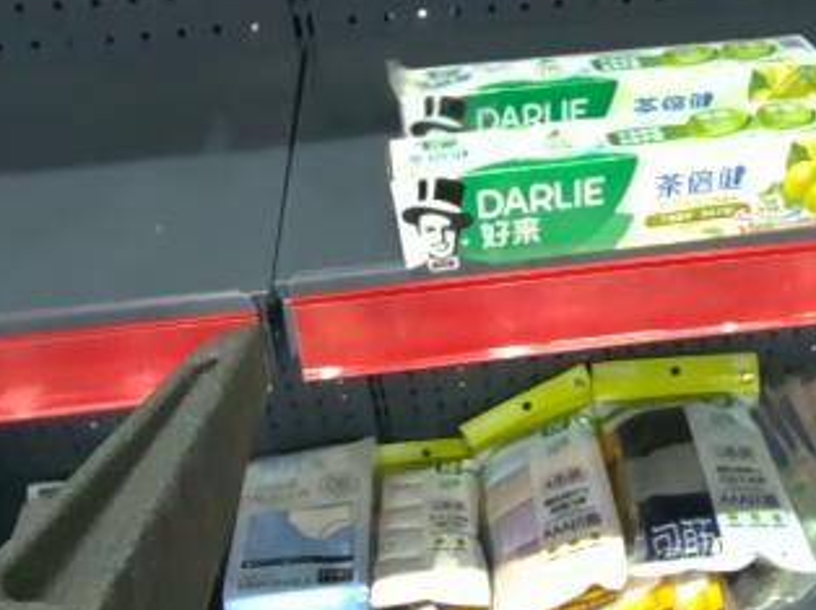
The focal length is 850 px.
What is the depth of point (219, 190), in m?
0.458
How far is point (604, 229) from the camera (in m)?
0.403
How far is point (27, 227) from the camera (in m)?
0.443
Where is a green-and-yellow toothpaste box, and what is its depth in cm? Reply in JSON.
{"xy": [510, 198], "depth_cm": 38.6}
